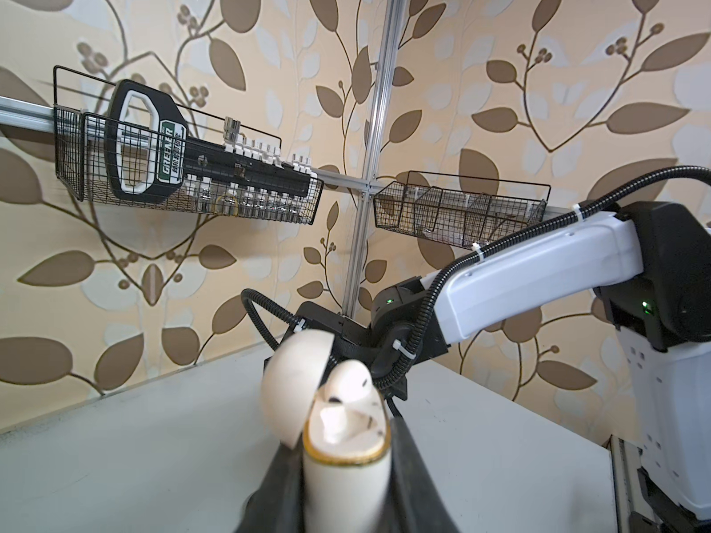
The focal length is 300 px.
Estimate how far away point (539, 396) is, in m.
0.71
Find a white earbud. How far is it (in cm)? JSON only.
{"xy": [350, 380], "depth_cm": 8.7}
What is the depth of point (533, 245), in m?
0.28
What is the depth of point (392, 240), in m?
0.94
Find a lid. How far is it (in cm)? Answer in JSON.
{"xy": [305, 341], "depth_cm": 9.0}
